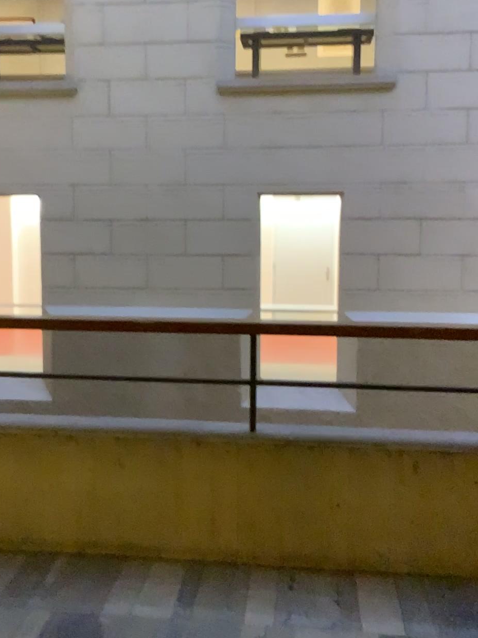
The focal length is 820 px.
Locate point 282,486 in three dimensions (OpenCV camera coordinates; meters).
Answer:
(0.17, 0.65, 3.21)

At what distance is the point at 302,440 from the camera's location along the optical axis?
125 inches

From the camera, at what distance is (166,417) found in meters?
3.24

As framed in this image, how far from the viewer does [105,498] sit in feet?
10.7

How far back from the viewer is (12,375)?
11.1 ft

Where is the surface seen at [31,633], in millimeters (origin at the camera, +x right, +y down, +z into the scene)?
(-666, 1012, 2655)

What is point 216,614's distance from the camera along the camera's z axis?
9.28ft

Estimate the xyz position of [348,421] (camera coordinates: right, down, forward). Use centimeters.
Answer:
(42, 39, 321)

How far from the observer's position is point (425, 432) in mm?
3162

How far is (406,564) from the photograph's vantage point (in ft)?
10.5

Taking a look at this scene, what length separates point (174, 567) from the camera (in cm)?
316

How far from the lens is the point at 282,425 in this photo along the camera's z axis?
320 centimetres
